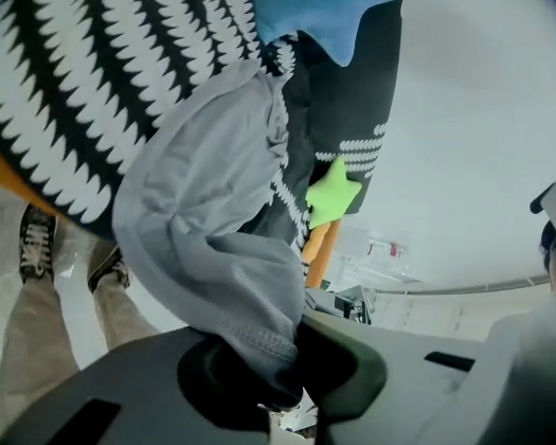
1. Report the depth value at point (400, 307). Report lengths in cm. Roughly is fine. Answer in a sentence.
Seen from the camera, point (400, 307) lies at a depth of 349 cm.
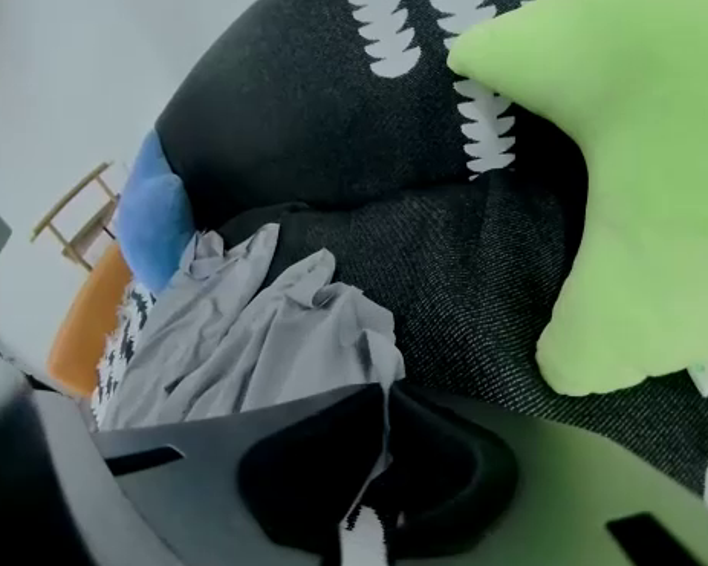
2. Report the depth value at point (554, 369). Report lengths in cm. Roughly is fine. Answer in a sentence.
Seen from the camera, point (554, 369) lies at a depth of 8 cm.
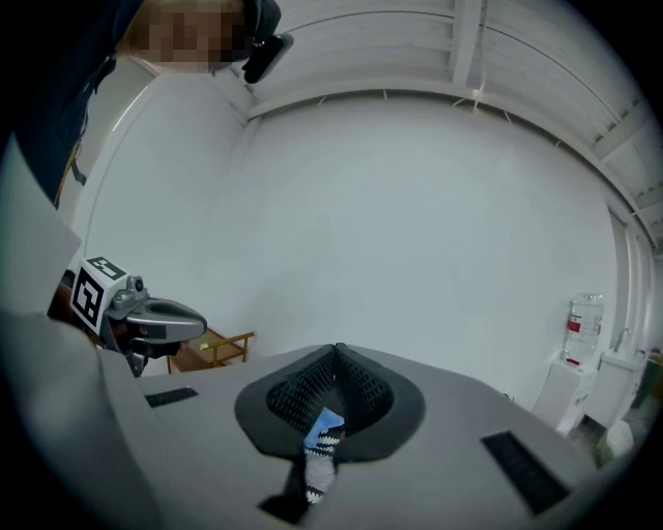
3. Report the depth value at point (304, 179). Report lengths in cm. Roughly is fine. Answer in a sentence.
Seen from the camera, point (304, 179) lies at a depth of 103 cm.
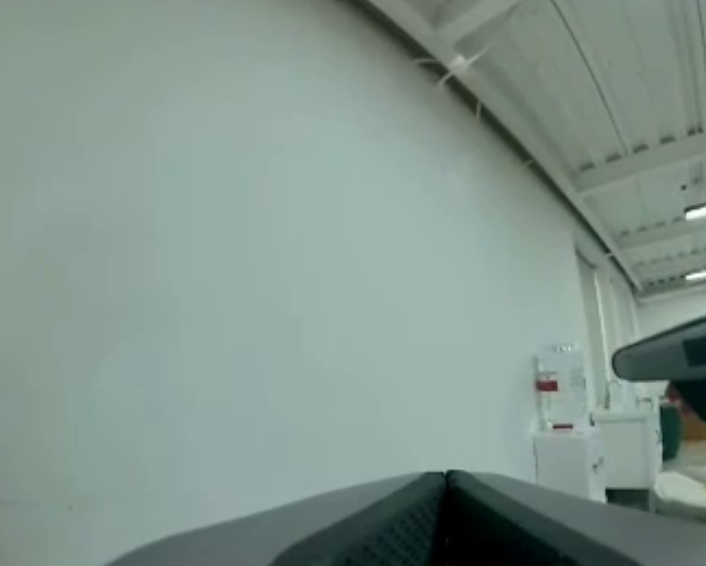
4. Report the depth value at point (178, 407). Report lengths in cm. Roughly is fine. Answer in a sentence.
Seen from the camera, point (178, 407) lies at a depth of 66 cm.
